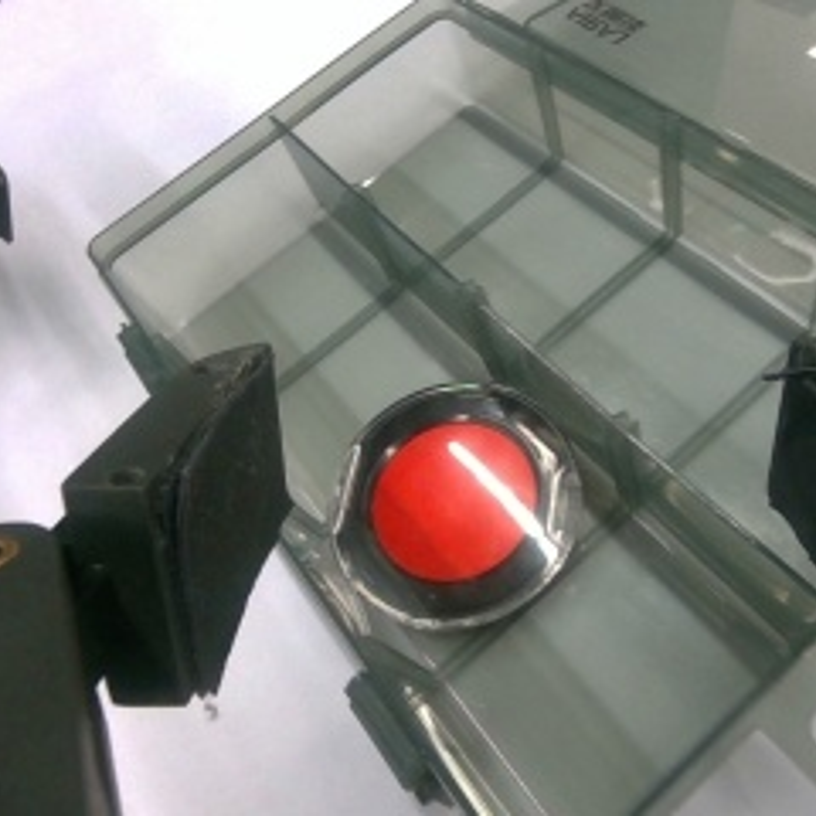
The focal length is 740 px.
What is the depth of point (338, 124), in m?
0.228
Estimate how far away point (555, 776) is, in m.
0.150
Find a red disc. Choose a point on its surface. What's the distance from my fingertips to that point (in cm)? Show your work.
Where the fingertips would meet: at (533, 450), depth ≈ 11.2 cm
Red disc: at (460, 501), depth ≈ 17.4 cm
Ahead = object depth − fingertip depth = 17.4 − 11.2 = 6.2 cm
Right of the fingertips ≈ -1.2 cm
Down from the fingertips ≈ 1.6 cm
Total distance = √(ahead² + right² + down²) = √(6.2² + (-1.2)² + 1.6²) = 6.5 cm
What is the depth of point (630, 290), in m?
0.202
